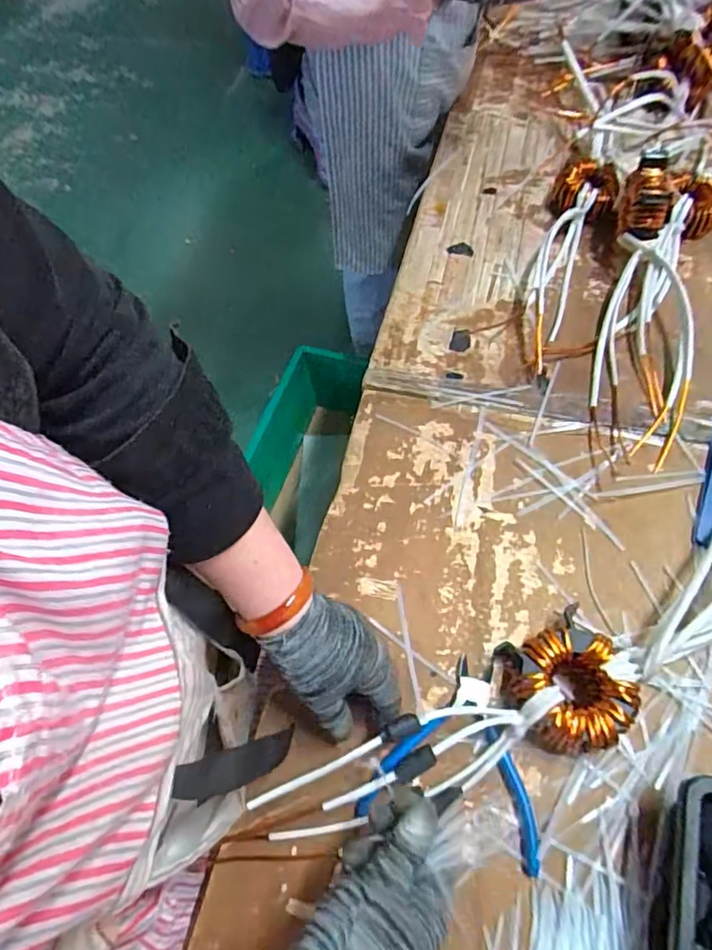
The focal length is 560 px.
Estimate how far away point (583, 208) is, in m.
0.66
